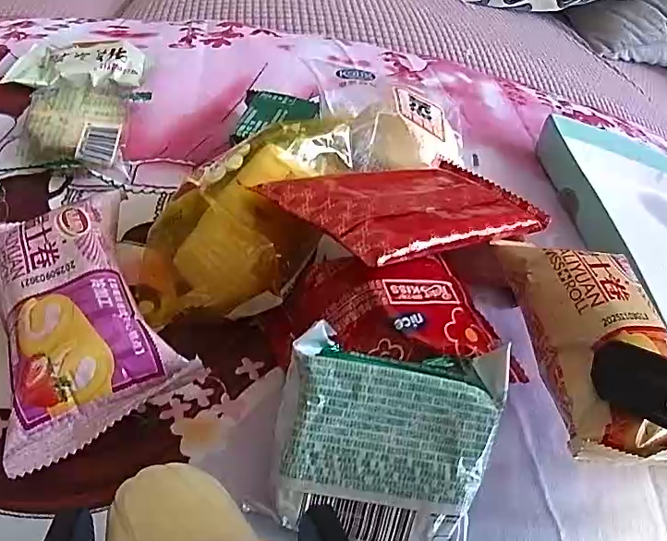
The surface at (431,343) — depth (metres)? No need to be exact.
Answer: 0.17 metres.
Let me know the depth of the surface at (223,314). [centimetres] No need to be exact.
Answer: 20 centimetres.
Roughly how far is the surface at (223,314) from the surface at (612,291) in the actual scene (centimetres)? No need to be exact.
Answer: 14 centimetres.
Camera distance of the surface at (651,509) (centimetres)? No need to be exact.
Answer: 19 centimetres.
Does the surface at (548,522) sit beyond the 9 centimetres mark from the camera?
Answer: Yes.
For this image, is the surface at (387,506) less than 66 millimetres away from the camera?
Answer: No.
